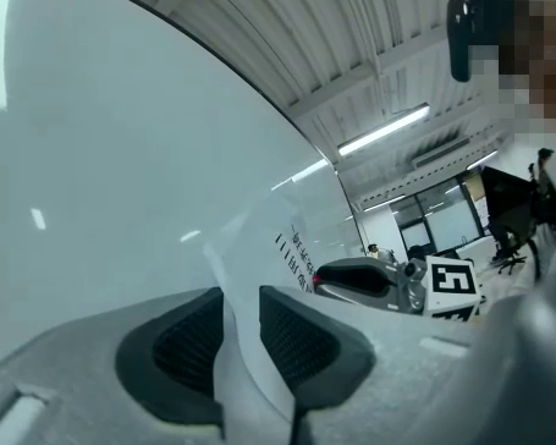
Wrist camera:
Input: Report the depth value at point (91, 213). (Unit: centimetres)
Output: approx. 6.1 centimetres
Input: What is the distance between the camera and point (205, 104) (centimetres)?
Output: approx. 15.2 centimetres
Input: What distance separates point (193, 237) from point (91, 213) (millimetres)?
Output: approx. 68 millimetres
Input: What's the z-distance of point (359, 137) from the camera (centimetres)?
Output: approx. 178.7 centimetres
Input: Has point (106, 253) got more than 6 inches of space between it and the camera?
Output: nope
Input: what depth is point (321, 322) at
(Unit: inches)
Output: approx. 2.8 inches
